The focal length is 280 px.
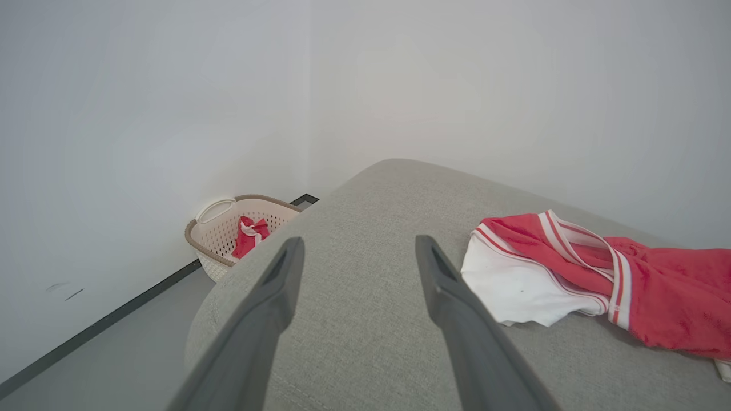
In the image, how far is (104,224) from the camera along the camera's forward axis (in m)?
0.48

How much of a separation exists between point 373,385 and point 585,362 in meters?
0.18

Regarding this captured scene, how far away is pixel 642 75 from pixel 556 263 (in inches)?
18.17

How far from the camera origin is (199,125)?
584mm

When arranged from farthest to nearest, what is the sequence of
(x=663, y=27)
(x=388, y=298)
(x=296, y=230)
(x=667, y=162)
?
(x=667, y=162), (x=663, y=27), (x=296, y=230), (x=388, y=298)

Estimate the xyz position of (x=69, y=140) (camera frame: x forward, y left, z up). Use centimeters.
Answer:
(40.3, 44.6, 8.5)

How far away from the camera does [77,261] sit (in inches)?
18.24

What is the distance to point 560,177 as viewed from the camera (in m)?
0.62

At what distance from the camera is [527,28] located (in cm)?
52.2

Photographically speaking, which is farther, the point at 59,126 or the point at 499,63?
the point at 499,63

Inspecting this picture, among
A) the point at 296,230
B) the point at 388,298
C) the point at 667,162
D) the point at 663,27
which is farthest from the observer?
the point at 667,162

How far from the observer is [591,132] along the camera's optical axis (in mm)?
556

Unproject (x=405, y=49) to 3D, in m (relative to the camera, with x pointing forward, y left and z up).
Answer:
(0.636, -0.096, 0.334)

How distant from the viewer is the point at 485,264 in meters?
0.29

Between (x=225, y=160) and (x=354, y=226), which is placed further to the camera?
(x=225, y=160)

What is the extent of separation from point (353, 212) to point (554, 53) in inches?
19.71

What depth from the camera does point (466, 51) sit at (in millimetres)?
586

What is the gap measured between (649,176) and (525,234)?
47.9 cm

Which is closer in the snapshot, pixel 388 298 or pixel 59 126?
pixel 388 298

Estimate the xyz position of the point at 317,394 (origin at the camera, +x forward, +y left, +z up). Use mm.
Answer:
(214, 36, -155)

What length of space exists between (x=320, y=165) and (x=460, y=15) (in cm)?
56.9

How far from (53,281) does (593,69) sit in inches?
40.48

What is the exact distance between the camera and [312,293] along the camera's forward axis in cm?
28.0
